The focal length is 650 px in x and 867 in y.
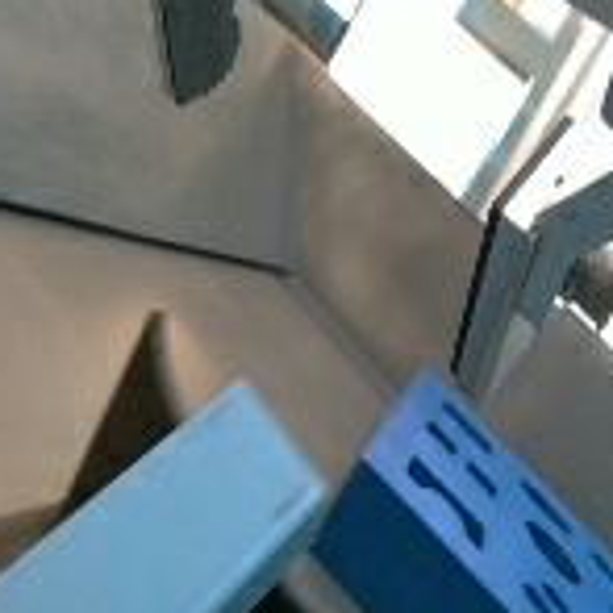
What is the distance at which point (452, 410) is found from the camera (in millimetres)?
505

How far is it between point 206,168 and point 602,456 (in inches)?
15.24

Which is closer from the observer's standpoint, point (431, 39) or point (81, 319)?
point (81, 319)

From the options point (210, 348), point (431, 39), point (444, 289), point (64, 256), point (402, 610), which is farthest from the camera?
point (431, 39)

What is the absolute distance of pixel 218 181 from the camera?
575 millimetres

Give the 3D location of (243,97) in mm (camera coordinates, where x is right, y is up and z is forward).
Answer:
(-60, 150, 625)

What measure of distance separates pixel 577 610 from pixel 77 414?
0.948 feet

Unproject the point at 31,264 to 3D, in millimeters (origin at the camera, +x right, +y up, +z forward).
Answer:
(-153, 17, 359)

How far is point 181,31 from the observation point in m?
0.154

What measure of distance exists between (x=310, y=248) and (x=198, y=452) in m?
0.501

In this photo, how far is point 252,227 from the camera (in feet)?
2.025

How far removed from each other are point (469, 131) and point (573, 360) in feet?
5.836

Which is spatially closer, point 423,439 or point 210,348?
point 423,439

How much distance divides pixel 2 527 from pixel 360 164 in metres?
0.517

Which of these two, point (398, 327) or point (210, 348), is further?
point (398, 327)

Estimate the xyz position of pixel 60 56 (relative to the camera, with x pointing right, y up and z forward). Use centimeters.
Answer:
(-16.2, 12.4, 42.7)

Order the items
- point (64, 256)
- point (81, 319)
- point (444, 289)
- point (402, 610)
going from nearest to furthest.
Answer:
point (402, 610) < point (81, 319) < point (64, 256) < point (444, 289)

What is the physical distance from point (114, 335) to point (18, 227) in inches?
3.03

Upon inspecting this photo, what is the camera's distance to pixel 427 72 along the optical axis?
7.760 feet

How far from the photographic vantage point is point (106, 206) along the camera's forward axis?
45.2 centimetres

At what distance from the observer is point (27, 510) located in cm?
22.7

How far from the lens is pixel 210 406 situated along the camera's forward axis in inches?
7.68

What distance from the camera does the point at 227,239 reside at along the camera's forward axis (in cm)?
57.9
